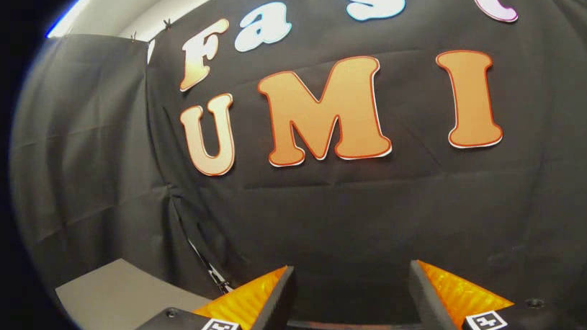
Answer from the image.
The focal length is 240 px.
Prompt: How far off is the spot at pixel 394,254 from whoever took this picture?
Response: ~608 mm

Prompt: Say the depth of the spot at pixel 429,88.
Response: ~538 mm

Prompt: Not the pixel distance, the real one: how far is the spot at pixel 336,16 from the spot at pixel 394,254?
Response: ~920 mm

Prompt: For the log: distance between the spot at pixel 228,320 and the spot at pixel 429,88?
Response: ~685 mm

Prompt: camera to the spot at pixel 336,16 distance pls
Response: ~655 mm

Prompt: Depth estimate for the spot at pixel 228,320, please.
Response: ~83 mm

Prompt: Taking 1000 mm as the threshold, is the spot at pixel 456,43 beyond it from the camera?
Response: no

